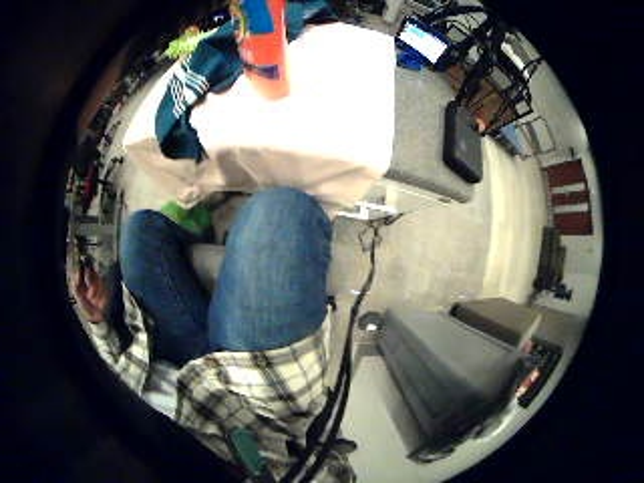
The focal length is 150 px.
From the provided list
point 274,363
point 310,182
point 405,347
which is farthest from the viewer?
point 405,347

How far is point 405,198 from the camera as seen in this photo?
0.819 feet

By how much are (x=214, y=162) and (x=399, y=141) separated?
10.73 inches

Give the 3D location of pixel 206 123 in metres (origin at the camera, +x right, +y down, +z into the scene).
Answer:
(-0.154, -0.139, 0.130)

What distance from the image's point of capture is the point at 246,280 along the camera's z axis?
15.4cm

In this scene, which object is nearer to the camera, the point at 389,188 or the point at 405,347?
the point at 389,188

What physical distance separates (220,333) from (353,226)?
63.6 centimetres

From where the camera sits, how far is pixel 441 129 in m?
0.162

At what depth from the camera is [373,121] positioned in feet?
0.464

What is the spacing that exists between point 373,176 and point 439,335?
0.714 m

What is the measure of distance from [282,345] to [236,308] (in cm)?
7.1

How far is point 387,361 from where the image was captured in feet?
1.738

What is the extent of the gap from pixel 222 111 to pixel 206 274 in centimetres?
30.9

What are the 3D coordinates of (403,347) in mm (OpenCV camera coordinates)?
(317, 476, 488)

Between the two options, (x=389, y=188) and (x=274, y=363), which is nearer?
(x=274, y=363)

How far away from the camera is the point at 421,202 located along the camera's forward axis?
10.06 inches

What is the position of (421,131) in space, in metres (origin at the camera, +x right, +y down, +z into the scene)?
(0.129, -0.137, 0.160)

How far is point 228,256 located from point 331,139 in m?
0.182

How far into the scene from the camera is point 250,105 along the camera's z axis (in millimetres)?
133

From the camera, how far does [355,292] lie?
673 millimetres

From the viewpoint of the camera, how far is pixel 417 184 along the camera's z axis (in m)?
0.171

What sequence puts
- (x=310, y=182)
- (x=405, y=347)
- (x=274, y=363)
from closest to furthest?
(x=274, y=363) → (x=310, y=182) → (x=405, y=347)
